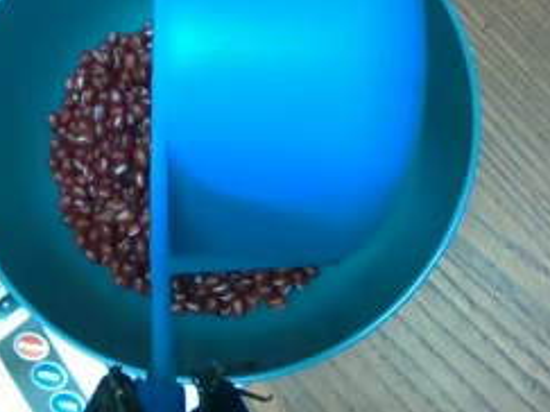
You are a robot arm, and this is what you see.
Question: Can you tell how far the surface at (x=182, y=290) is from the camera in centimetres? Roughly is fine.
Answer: 27 cm

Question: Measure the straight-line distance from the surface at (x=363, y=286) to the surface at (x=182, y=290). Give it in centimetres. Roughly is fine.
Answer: 7 cm

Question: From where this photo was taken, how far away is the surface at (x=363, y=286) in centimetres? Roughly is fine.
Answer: 25 cm

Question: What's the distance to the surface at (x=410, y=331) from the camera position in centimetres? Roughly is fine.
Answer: 32 cm

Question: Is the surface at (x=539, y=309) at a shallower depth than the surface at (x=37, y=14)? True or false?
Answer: False

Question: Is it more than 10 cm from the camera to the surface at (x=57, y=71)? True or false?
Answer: True

